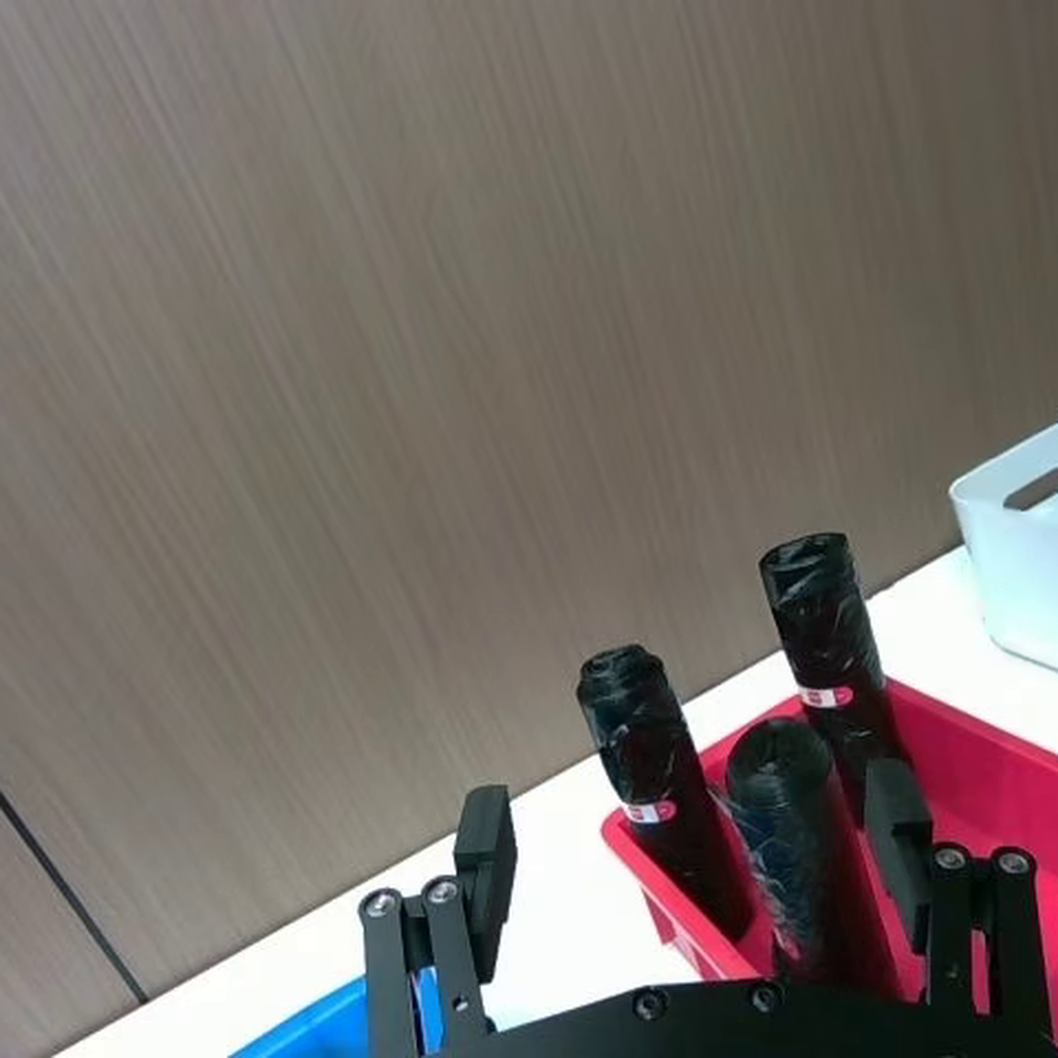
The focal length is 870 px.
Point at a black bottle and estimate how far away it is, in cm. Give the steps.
Location: (629, 699)
Endpoints: (625, 810), (703, 780)
Apparent span = sqrt((703 - 625)^2 + (810 - 780)^2) = 84 px
Physical span ≈ 3.9 cm
Distance = focal length * physical span / apparent span = 870 * 3.9 / 84 = 40.4 cm
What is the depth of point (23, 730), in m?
0.46
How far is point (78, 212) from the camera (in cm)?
43.3
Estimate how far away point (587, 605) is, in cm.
60.0
